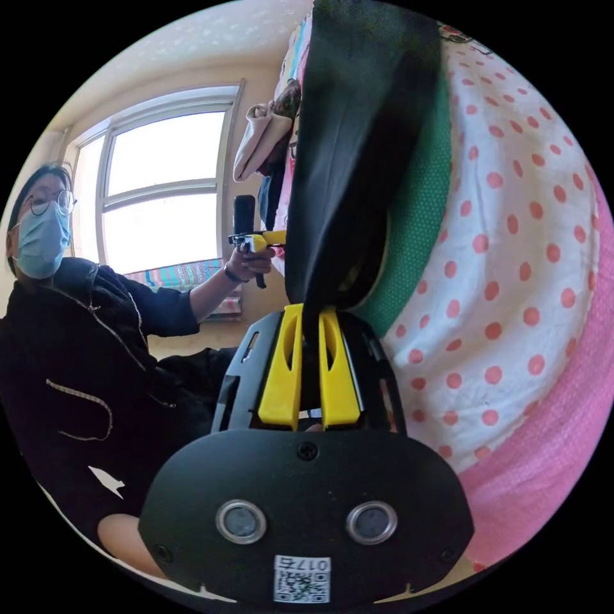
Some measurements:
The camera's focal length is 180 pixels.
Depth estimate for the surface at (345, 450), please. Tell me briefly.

Depth: 1.7 in.

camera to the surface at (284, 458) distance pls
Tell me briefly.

That's 1.7 in.

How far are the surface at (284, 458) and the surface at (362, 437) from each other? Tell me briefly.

Around 1.0 in.

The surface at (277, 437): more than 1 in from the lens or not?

Yep

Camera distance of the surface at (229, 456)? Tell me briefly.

That's 1.6 in.

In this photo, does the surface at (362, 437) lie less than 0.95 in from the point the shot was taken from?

Nope

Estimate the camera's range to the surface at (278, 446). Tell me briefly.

About 1.8 in from the camera.

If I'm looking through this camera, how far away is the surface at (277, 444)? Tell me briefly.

That's 1.8 in.

